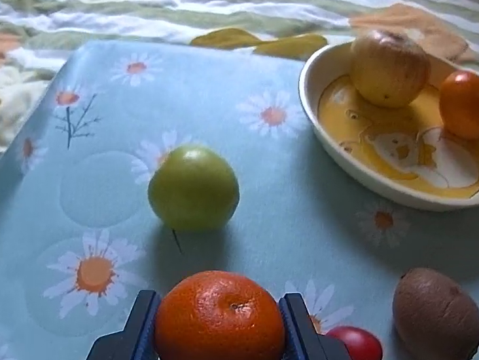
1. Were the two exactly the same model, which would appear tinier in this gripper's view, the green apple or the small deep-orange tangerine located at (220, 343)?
The green apple
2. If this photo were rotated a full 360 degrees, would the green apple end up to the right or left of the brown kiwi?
Left
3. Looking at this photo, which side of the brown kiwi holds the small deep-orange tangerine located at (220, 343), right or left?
Left
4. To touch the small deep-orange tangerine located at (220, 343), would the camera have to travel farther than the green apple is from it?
No
